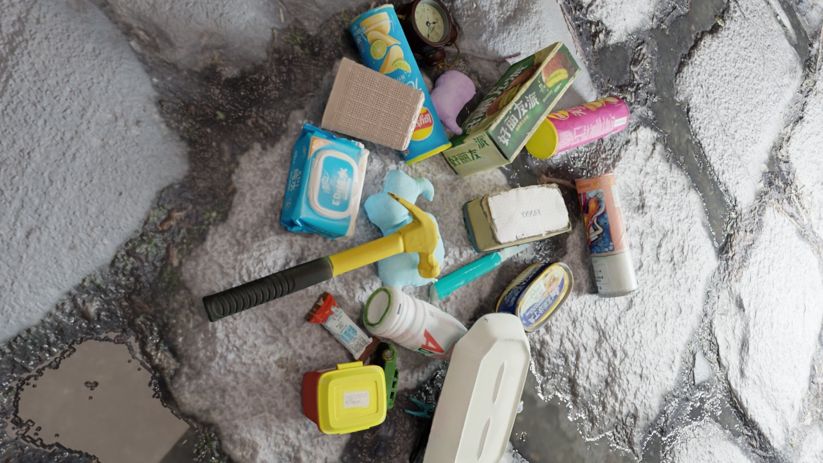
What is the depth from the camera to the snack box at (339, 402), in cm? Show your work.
Edges: (302, 397), (386, 397)
Actual size across the line of sight ≈ 10.5 cm
Apparent size = 386 - 302 = 84 px
Focal length ≈ 590 px
Distance = focal length * actual size / apparent size = 590 * 10.5 / 84 = 73.8 cm
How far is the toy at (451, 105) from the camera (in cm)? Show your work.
Edges: (462, 72), (444, 125)
Actual size across the line of sight ≈ 8.5 cm
Apparent size = sqrt((462 - 444)^2 + (125 - 72)^2) = 56 px
Distance = focal length * actual size / apparent size = 590 * 8.5 / 56 = 89.6 cm
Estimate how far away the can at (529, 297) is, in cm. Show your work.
Edges: (568, 267), (522, 324)
Actual size across the line of sight ≈ 11.9 cm
Apparent size = sqrt((568 - 522)^2 + (324 - 267)^2) = 73 px
Distance = focal length * actual size / apparent size = 590 * 11.9 / 73 = 96.2 cm
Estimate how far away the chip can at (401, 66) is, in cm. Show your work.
Edges: (367, 11), (429, 157)
Actual size across the line of sight ≈ 22.3 cm
Apparent size = sqrt((429 - 367)^2 + (157 - 11)^2) = 159 px
Distance = focal length * actual size / apparent size = 590 * 22.3 / 159 = 82.7 cm
